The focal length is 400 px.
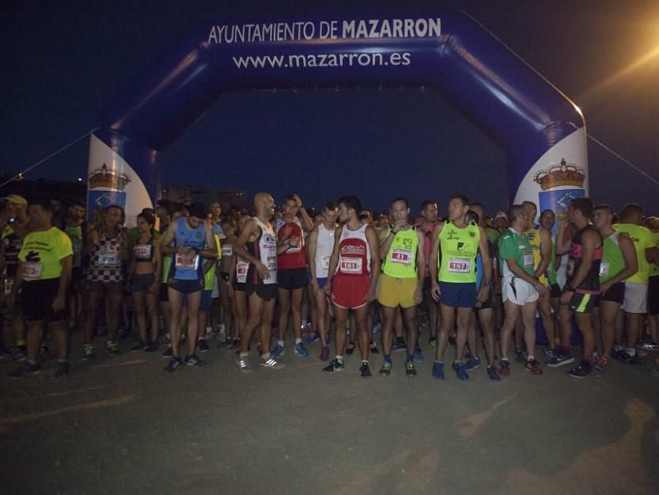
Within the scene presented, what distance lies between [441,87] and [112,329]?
794cm

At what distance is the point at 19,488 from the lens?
270 centimetres

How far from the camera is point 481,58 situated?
25.8 ft

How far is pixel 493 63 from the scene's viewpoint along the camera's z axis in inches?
306

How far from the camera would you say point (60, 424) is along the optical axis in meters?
3.58

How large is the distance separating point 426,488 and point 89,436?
2.77 metres

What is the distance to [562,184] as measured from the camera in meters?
7.13

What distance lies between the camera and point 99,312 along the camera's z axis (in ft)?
19.4

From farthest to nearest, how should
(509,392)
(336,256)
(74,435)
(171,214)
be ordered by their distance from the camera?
(171,214) → (336,256) → (509,392) → (74,435)

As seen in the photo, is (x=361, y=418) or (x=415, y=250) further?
(x=415, y=250)

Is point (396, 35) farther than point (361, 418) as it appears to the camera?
Yes

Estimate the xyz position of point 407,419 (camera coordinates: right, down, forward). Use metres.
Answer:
(0.73, 1.61, 3.68)

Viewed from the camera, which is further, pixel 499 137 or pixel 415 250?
pixel 499 137

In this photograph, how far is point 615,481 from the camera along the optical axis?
2.73 meters

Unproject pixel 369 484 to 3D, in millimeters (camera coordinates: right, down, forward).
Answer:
(281, 1636, 2716)

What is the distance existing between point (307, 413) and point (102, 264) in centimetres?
385

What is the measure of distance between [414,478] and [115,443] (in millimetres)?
2406

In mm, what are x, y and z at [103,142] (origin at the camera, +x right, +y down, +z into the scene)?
(-4933, -2292, 8778)

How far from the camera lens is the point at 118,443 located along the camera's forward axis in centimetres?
326

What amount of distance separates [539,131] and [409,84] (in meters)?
3.11

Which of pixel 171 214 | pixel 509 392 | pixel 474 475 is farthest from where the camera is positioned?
pixel 171 214

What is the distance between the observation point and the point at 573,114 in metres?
7.38

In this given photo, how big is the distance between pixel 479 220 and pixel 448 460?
398 centimetres
